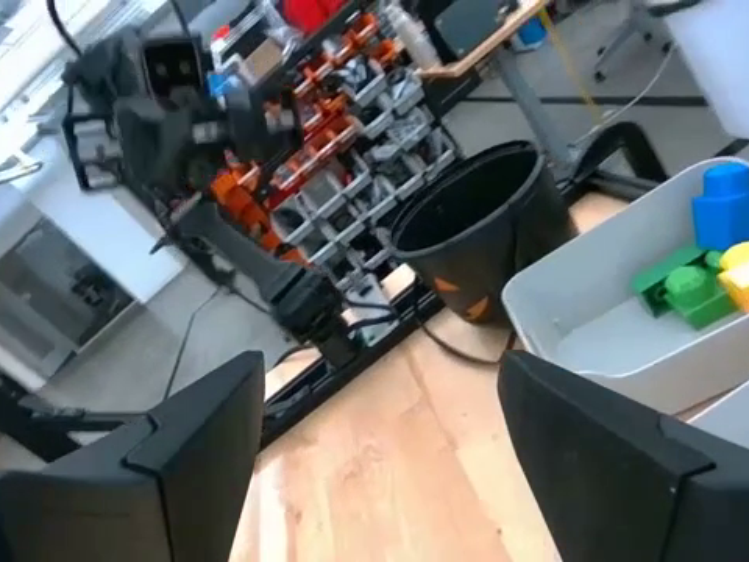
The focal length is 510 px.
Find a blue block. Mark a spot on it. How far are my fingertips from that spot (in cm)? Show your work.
Where the fingertips would meet: at (380, 370), depth ≈ 10.9 cm
Blue block: at (732, 213), depth ≈ 34.5 cm
Ahead = object depth - fingertip depth = 34.5 - 10.9 = 23.6 cm
Right of the fingertips ≈ 26.7 cm
Down from the fingertips ≈ -6.8 cm
Total distance = sqrt(ahead^2 + right^2 + down^2) = sqrt(23.6^2 + 26.7^2 + (-6.8)^2) = 36.3 cm
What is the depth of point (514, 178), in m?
0.536
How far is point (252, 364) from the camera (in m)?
0.095
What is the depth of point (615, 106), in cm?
250.7
